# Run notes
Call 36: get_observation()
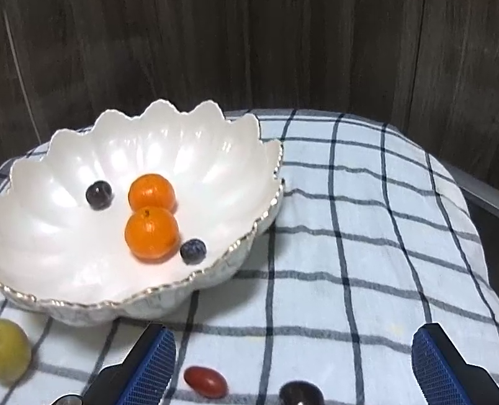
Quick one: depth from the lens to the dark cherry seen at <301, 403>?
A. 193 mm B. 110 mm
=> A
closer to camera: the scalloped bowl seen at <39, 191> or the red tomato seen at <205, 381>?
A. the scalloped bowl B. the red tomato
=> B
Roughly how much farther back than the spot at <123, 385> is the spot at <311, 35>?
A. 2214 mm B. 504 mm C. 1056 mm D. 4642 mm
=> B
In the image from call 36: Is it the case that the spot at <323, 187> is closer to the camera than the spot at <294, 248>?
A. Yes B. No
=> B
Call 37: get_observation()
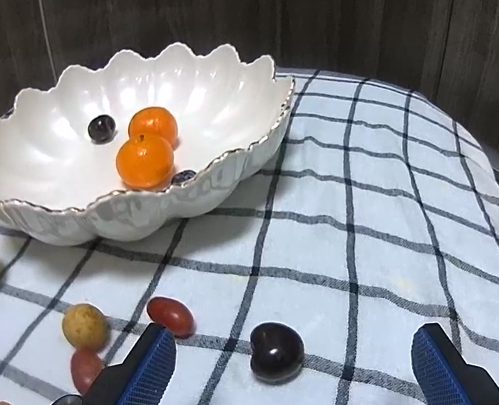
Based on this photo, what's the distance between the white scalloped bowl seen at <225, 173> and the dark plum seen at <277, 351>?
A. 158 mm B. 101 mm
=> B
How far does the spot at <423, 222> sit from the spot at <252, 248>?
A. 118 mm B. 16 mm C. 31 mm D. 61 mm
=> A
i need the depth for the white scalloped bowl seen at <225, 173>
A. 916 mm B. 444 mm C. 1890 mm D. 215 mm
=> D
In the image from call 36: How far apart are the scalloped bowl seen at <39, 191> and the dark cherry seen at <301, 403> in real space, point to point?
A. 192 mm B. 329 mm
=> B
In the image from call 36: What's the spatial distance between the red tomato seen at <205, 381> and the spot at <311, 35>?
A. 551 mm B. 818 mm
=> A
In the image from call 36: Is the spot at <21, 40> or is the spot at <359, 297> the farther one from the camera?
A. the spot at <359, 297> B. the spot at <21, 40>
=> B
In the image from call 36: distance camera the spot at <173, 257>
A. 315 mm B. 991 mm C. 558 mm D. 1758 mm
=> A
